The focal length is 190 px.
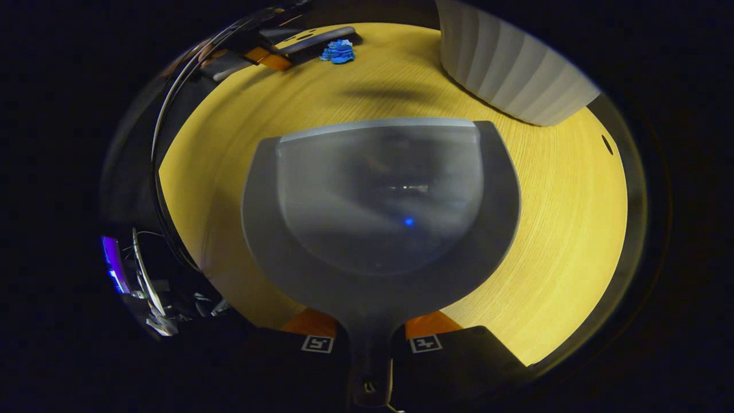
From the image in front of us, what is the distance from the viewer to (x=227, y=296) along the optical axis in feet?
0.52

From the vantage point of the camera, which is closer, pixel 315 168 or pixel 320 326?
pixel 320 326

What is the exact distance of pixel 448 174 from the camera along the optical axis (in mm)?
125

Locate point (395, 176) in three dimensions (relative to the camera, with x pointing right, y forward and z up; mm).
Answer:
(20, 132, 29)

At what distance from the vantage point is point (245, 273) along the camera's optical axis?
0.15 meters

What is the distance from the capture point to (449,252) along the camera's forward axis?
4.91 inches

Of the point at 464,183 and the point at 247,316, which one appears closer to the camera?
the point at 464,183

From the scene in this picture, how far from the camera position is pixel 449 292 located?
9.6 cm

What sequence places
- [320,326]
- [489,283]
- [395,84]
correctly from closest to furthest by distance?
[320,326]
[489,283]
[395,84]

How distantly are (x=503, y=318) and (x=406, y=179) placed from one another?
16.7 cm

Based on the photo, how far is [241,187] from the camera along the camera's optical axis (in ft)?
0.54

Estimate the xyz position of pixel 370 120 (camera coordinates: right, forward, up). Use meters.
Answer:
(0.002, 0.131, 0.082)

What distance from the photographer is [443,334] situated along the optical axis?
6.2cm

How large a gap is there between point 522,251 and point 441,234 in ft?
0.25

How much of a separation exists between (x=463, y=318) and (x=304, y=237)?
0.16 meters

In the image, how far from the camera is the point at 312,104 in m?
0.16

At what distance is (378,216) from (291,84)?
0.24 m

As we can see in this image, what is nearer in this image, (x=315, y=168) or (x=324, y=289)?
(x=324, y=289)

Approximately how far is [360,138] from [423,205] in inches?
2.99

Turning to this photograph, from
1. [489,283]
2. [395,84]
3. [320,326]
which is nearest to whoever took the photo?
[320,326]

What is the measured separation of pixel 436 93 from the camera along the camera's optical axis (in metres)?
0.14

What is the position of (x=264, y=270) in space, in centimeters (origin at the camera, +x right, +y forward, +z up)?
(-7.2, 10.6, -4.6)

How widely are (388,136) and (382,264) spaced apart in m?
0.11
